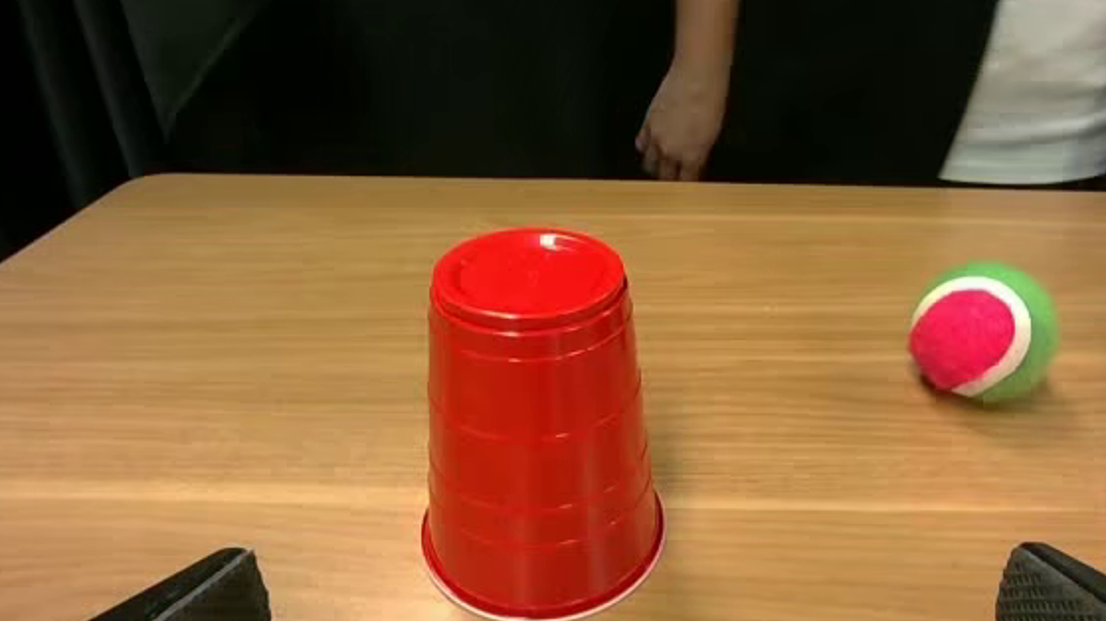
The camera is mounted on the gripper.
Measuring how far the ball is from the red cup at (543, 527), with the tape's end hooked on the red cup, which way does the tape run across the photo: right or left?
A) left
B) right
B
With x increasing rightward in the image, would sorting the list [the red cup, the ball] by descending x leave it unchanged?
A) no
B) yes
A
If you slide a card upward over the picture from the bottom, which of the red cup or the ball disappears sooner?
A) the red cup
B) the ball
A
